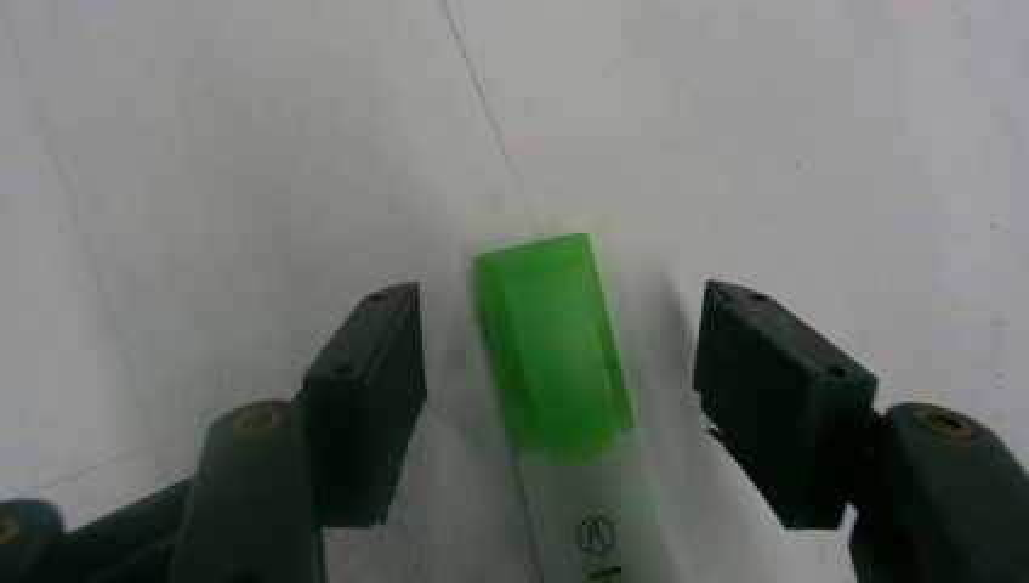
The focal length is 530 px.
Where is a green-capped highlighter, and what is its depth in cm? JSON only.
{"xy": [542, 297], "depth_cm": 10.1}
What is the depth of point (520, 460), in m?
0.103
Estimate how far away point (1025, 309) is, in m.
0.119
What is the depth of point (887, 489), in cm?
6.1
